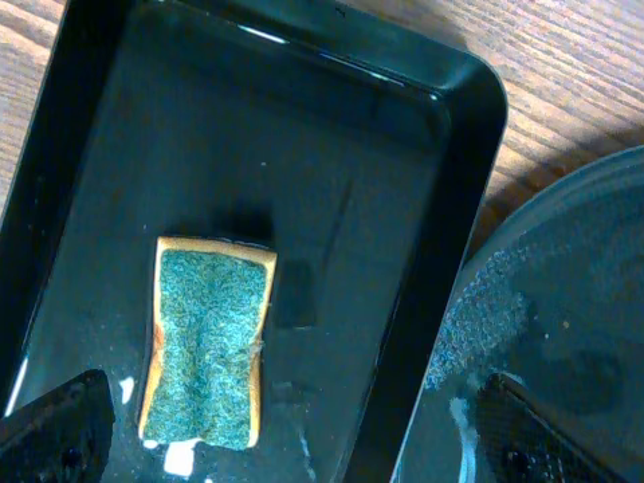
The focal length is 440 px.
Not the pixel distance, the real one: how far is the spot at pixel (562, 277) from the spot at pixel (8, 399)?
29.4 centimetres

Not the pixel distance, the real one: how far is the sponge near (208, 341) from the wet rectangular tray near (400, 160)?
13.2 centimetres

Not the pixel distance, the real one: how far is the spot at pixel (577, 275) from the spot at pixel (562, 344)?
3.9 centimetres

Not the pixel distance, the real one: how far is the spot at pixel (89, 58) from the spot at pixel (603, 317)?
29.8 centimetres

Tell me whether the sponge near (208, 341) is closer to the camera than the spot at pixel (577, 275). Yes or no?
yes

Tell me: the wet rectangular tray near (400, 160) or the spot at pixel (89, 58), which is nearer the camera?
the spot at pixel (89, 58)

